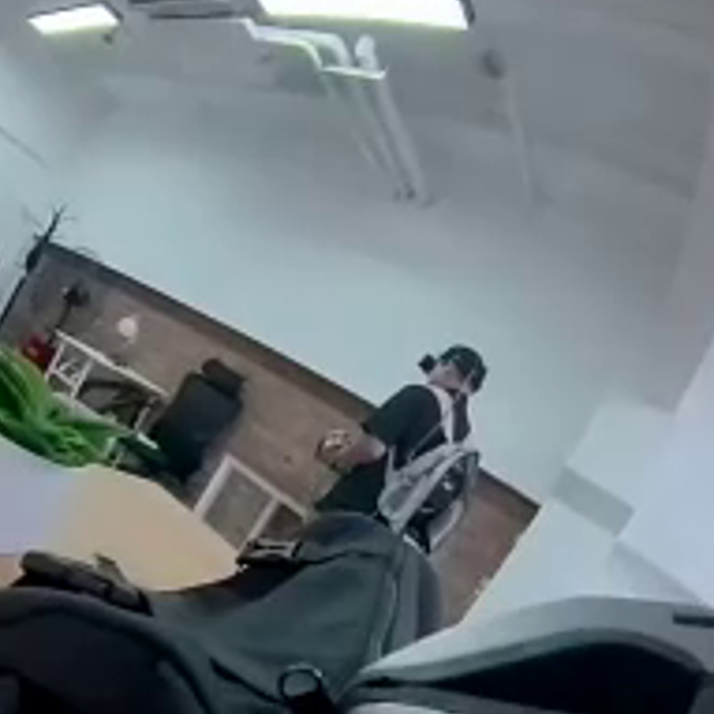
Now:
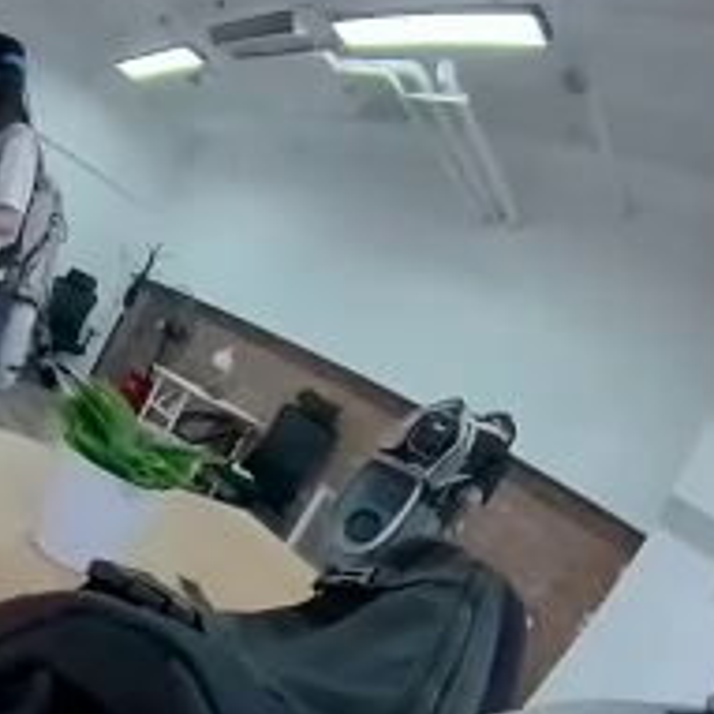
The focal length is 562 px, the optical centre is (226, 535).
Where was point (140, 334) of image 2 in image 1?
[42, 299]
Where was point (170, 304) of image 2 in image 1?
[73, 269]
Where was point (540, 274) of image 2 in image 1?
[445, 252]
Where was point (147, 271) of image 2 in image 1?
[50, 233]
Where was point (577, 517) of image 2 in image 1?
[474, 487]
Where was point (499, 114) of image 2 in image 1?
[414, 92]
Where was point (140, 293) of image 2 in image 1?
[42, 256]
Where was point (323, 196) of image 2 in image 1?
[233, 164]
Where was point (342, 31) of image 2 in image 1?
[263, 0]
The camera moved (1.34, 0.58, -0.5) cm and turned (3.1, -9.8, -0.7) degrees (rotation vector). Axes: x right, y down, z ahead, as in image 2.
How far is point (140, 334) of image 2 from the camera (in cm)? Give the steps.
In image 1: (42, 299)
Lens distortion: too large to triangulate
Depth ≈ 512.4 cm
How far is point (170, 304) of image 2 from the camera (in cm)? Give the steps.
In image 1: (73, 269)
Lens distortion: too large to triangulate
Depth ≈ 492.0 cm
